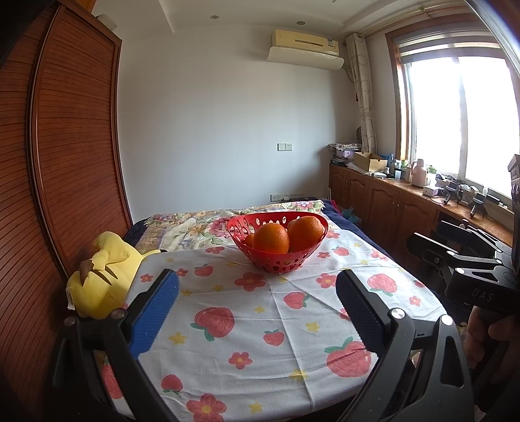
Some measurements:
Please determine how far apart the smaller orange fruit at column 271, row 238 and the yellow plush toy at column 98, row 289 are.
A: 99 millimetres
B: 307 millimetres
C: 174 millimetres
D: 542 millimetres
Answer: D
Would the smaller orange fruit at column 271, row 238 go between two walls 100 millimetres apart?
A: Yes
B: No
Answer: A
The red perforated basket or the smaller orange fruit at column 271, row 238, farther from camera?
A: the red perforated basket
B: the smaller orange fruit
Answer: A
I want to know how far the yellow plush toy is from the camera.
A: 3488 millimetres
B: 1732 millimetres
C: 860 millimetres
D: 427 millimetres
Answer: D
